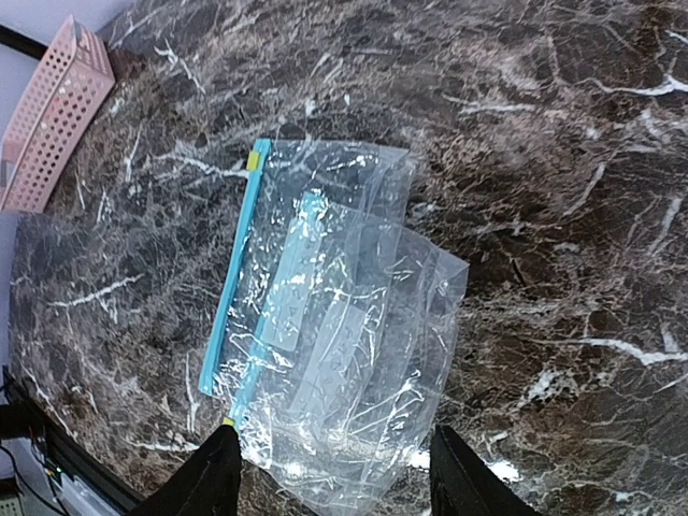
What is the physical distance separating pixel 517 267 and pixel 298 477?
0.656 feet

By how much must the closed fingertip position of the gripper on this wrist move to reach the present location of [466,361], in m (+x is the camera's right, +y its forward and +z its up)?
(0.074, 0.100, -0.006)

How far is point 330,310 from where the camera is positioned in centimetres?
23.0

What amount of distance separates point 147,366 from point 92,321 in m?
0.123

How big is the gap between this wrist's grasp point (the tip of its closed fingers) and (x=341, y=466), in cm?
14.5

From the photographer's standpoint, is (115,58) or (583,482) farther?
(115,58)

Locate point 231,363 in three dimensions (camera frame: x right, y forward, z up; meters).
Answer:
(-0.077, 0.264, -0.080)

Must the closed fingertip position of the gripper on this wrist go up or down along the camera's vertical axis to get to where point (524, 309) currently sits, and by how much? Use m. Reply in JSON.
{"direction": "up", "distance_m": 0.024}

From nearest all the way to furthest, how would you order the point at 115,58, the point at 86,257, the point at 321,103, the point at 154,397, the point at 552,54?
1. the point at 552,54
2. the point at 321,103
3. the point at 154,397
4. the point at 86,257
5. the point at 115,58

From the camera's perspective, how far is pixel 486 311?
0.193 meters

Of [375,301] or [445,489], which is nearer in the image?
[445,489]

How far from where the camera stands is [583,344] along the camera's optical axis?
0.166 meters

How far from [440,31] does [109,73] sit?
455 mm

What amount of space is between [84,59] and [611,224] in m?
0.590

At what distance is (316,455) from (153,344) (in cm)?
18.6

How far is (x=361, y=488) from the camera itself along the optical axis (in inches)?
8.11

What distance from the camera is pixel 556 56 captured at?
0.610 feet

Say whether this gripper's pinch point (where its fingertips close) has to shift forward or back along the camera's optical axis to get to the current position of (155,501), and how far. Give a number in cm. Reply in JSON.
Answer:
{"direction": "back", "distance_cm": 3.8}

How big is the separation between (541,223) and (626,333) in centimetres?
8.0

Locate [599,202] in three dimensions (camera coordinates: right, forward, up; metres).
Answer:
(0.150, 0.170, 0.032)

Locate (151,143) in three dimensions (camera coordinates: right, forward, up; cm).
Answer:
(-19.7, 35.1, 12.4)

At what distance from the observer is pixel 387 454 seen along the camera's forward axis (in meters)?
0.200

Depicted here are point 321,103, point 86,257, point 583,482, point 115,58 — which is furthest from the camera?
point 115,58

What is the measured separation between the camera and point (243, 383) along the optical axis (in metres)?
0.254

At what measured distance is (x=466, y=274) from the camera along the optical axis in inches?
7.70

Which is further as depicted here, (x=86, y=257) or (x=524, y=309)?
(x=86, y=257)

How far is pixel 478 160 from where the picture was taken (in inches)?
8.04
